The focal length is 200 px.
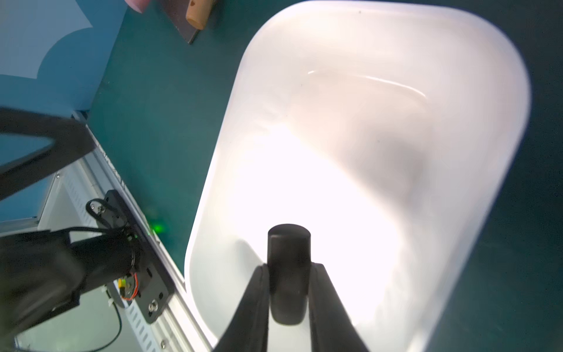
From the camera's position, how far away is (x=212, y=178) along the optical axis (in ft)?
0.51

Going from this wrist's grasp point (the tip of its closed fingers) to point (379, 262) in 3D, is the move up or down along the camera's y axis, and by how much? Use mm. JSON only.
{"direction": "down", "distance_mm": 22}

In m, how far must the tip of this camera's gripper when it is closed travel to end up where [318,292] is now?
0.03

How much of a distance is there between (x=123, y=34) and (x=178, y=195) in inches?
11.35

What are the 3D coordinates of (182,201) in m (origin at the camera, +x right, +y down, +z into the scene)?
(-0.132, 0.040, 0.264)

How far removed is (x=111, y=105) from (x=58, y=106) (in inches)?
4.04

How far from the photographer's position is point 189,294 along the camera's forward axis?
0.499 ft

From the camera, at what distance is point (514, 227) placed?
13.5 cm

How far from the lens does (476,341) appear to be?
0.14 meters

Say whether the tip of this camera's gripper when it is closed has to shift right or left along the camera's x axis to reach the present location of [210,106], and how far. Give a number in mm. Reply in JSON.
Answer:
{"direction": "left", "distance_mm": 89}

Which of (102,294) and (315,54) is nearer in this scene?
(315,54)

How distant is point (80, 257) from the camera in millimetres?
241

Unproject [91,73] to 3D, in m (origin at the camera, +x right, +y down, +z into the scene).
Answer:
(-0.338, -0.158, 0.351)

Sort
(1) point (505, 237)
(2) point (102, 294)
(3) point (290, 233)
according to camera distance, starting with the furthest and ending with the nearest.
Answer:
(2) point (102, 294)
(1) point (505, 237)
(3) point (290, 233)

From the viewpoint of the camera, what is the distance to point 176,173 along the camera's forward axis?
27.0 cm

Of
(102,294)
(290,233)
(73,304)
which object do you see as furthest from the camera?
(102,294)

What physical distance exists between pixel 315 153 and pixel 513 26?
0.16 metres

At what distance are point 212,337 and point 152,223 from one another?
0.534 feet

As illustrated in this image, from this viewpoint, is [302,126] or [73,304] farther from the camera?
[73,304]

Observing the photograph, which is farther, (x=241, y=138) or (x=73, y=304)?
(x=73, y=304)

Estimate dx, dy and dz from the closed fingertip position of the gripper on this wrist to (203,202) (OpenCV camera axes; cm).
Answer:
(-6.3, -2.5, 6.4)

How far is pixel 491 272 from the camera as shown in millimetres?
139

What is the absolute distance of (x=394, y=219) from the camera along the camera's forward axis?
16.0 cm

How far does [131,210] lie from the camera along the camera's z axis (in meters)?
0.31

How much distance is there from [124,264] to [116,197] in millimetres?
101

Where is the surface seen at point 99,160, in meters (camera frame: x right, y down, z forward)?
(-0.325, -0.014, 0.353)

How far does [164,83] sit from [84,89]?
20.3 cm
